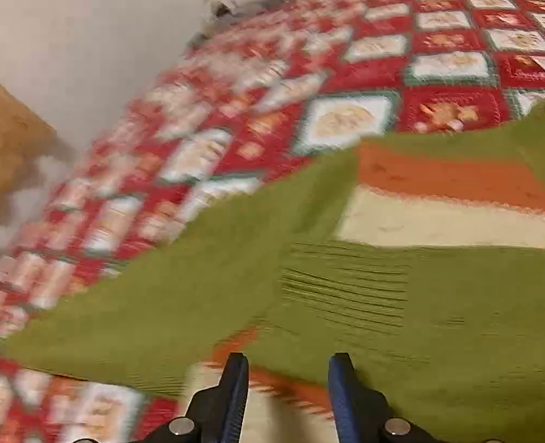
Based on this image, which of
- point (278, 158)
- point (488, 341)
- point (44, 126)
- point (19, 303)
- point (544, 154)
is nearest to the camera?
point (488, 341)

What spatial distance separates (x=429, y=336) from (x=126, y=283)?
231mm

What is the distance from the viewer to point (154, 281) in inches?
9.17

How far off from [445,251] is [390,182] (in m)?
0.059

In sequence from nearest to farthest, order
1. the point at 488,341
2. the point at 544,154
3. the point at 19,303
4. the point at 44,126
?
the point at 488,341, the point at 544,154, the point at 19,303, the point at 44,126

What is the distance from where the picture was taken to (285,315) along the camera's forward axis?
157mm

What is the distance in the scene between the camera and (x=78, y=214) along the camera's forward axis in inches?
18.82

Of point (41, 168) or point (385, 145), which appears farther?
point (41, 168)

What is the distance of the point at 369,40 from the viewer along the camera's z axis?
40.4cm

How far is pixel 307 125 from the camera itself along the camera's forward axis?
293 millimetres

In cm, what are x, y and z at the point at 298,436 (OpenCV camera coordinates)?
(1.0, 8.5, 11.2)

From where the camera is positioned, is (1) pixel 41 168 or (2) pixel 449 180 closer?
(2) pixel 449 180

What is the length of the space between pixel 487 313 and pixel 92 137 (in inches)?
75.17

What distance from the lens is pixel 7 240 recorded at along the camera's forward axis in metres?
1.220

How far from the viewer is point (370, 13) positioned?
1.708 feet

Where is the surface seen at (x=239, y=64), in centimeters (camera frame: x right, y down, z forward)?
(-6.5, -30.9, 59.9)

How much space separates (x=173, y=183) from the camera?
34.8 cm

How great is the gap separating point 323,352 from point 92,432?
170 mm

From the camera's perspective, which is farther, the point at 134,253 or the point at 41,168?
the point at 41,168

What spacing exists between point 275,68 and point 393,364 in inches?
18.32

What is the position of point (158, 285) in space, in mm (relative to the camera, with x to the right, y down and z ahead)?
(-83, 44, 227)

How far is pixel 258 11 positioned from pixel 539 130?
4.133 ft

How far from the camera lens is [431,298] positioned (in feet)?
0.426
